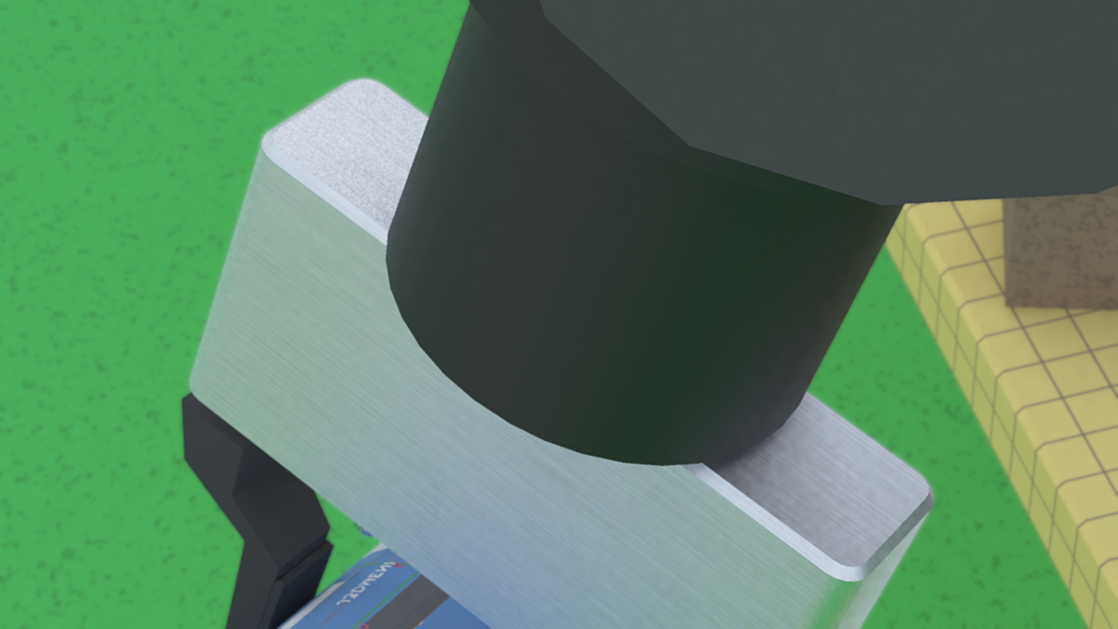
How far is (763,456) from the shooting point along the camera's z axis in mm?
395

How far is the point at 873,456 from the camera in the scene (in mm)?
402

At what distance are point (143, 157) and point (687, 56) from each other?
1725mm

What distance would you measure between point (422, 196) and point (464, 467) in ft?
0.176

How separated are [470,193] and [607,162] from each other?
0.086ft

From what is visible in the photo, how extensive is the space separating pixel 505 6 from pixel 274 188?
8.6 centimetres

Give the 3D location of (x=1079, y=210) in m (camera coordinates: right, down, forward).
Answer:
(0.137, -0.027, 0.728)

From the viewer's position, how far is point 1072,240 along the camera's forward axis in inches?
28.97

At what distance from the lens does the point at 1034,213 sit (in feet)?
2.396

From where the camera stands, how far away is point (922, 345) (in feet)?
5.979

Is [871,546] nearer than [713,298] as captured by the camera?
No

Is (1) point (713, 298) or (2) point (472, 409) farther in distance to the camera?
(2) point (472, 409)

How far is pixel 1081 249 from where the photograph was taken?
2.421 feet

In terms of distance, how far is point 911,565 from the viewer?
1690mm

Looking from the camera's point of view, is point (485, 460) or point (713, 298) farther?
point (485, 460)

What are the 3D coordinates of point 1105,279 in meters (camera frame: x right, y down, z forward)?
(0.147, -0.009, 0.745)

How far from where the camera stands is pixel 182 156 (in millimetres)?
1990

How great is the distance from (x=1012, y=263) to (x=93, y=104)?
4.528 ft

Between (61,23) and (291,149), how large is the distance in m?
1.740

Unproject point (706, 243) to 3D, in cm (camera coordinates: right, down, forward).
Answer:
(1.9, -0.9, 35.3)

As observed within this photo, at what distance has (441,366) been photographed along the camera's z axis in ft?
1.255

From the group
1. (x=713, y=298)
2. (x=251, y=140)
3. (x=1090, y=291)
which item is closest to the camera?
(x=713, y=298)

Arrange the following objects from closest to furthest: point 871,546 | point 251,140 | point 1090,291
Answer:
point 871,546, point 1090,291, point 251,140
